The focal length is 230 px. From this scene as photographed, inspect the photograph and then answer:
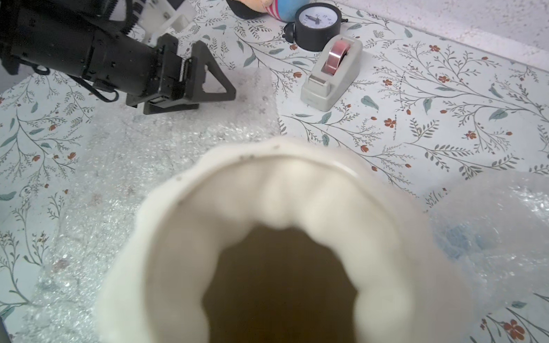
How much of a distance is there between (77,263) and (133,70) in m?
0.223

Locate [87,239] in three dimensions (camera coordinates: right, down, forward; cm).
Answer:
(-23.3, 7.8, 30.0)

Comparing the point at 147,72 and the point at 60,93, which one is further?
the point at 60,93

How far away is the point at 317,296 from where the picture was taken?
8.2cm

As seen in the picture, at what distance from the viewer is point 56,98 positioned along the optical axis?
43.0 centimetres

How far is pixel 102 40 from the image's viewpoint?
0.715 ft

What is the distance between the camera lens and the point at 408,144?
0.324 metres

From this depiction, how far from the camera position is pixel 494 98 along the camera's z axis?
349 millimetres

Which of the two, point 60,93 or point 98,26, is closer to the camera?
point 98,26

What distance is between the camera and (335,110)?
1.191 ft

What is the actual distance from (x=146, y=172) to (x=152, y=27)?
17.9 cm

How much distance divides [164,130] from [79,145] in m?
0.136

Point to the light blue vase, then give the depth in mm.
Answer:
[461,239], 263 mm

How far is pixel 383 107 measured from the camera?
0.358 m

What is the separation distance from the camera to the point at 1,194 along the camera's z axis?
1.125 ft

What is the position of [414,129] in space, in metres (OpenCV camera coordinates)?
(0.205, -0.058, 0.335)

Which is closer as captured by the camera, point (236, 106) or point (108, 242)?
point (108, 242)

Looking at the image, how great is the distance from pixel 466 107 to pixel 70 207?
583 mm
